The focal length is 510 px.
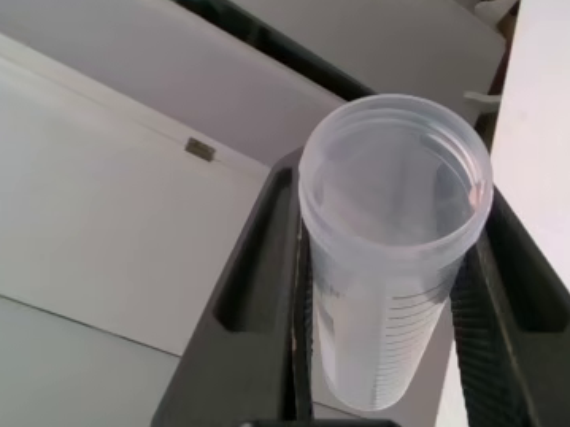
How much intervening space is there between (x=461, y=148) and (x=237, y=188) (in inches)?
28.97

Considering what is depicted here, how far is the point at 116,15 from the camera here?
93.1cm

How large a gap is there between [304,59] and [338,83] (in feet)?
0.415

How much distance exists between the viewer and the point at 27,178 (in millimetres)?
803

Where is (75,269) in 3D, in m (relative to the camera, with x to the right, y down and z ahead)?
(-0.346, 0.091, 0.886)

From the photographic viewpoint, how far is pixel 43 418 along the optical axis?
0.899 m

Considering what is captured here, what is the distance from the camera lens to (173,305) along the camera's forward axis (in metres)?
0.935

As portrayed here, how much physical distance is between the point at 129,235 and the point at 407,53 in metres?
1.059

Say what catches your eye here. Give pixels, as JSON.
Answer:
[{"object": "emptied test tube", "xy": [386, 250]}]

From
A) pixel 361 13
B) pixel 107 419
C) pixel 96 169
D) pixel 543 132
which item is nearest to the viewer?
pixel 543 132

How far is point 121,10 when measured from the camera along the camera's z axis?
929 mm

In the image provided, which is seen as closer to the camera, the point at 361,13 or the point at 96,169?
the point at 96,169

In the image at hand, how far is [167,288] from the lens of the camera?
36.00 inches

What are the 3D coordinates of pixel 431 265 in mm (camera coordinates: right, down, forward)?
(26, 9, 89)

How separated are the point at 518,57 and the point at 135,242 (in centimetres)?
65.1

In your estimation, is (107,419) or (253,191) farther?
(107,419)

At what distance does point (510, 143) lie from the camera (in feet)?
1.286

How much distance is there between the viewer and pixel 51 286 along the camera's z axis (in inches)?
35.48
